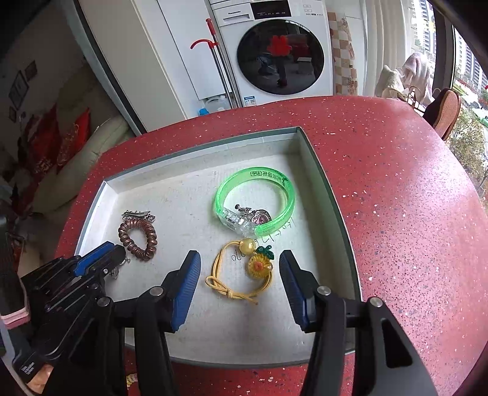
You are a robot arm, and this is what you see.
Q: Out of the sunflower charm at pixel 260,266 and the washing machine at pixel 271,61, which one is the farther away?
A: the washing machine
